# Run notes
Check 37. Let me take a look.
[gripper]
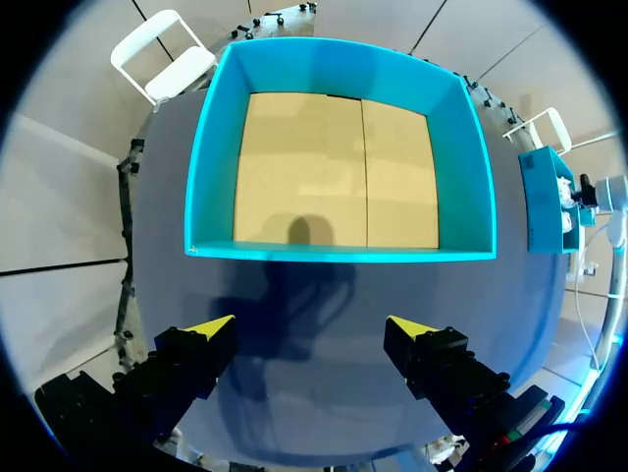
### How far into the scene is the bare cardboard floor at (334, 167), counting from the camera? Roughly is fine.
Close to 13 inches.

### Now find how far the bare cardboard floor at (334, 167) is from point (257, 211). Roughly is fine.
approx 6 inches

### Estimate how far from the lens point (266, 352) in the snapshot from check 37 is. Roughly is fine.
Looks like 13 inches.

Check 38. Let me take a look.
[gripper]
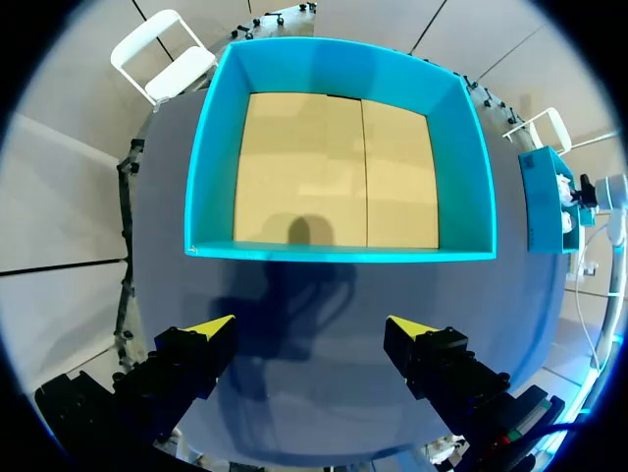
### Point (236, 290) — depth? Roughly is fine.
About 12 inches.

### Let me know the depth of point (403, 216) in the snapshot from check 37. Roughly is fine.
The camera is 13 inches from point (403, 216) in the snapshot from check 37.

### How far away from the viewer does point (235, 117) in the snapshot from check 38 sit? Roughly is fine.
It's about 10 inches away.

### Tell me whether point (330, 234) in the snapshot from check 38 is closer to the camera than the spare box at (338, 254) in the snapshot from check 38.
No

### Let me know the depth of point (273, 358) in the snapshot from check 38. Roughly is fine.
Its depth is about 13 inches.

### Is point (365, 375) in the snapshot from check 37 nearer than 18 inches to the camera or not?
Yes

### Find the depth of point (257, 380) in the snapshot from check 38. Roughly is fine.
It's 13 inches away.

